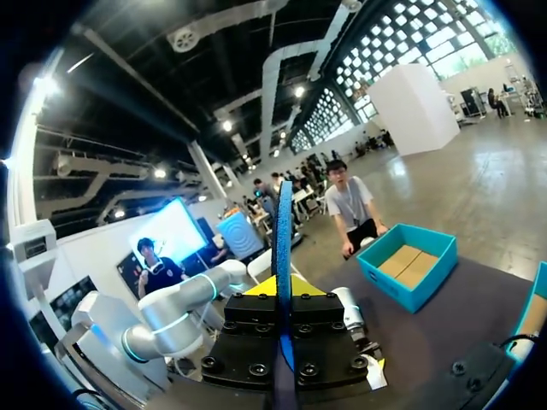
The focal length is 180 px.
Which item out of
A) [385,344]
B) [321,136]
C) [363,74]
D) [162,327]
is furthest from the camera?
[321,136]

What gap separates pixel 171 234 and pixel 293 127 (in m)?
6.545

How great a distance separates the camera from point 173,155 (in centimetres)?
535.1

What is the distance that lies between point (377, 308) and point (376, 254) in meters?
0.283

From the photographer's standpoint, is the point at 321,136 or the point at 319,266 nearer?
the point at 319,266

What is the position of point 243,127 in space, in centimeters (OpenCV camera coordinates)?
(-171.3, -333.1, 662.0)

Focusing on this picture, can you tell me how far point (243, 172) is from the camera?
6.905 meters

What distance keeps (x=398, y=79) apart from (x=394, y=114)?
1.191 m

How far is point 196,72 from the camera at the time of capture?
10.338ft

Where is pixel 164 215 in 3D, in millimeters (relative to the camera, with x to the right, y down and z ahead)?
(-1421, 68, 1774)

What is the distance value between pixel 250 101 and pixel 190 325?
659.1 centimetres

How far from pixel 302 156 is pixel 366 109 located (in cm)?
324.6

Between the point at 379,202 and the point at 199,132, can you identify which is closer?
the point at 379,202

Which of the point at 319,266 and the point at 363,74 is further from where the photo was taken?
the point at 363,74

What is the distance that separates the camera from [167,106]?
11.339 feet

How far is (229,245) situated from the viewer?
3.328 m

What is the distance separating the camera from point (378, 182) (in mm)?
4373

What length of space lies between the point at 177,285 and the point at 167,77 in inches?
188.24

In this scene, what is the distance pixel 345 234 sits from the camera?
1731mm

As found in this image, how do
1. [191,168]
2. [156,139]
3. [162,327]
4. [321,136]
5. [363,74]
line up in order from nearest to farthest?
[162,327] → [156,139] → [363,74] → [191,168] → [321,136]

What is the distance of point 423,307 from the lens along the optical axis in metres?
0.432

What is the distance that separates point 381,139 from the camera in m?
6.020

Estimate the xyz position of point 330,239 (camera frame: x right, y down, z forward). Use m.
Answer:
(0.820, 0.543, 3.197)
